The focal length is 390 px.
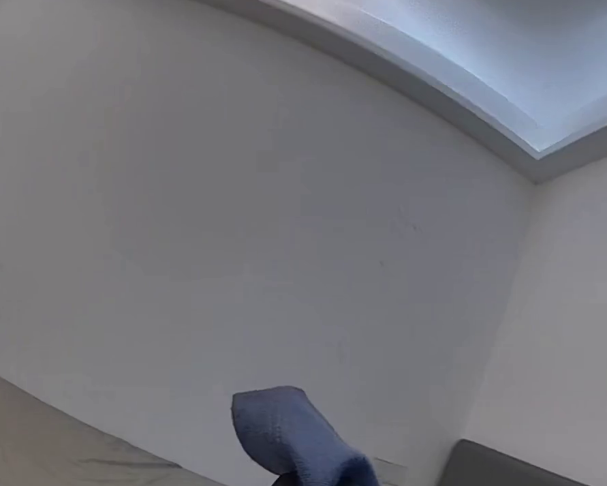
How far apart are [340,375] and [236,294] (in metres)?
0.498

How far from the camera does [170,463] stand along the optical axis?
3.899ft

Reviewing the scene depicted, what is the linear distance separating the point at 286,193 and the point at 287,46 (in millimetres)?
731

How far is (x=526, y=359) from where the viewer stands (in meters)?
1.373

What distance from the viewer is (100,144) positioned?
54.92 inches

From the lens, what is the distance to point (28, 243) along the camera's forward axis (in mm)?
1255

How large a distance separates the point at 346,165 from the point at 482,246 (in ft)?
2.365

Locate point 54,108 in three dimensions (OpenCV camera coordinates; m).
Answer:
(-1.040, -0.602, 1.386)

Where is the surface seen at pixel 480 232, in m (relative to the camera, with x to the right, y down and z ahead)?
(0.811, -0.066, 1.671)

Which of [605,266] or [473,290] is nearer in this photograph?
[605,266]

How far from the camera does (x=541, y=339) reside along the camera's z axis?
134.5 centimetres

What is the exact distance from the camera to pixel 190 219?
55.35 inches

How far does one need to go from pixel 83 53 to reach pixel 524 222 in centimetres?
223.1

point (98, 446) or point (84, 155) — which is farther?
point (84, 155)

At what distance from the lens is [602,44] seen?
1263 mm

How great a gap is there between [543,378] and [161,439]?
1.453 m

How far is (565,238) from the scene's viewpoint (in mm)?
1490

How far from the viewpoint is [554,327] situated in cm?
131.3

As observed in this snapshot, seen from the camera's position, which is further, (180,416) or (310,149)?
(310,149)

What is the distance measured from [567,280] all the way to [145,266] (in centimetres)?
166.5

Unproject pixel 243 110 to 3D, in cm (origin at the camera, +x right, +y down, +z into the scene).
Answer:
(-24.7, -55.2, 154.9)
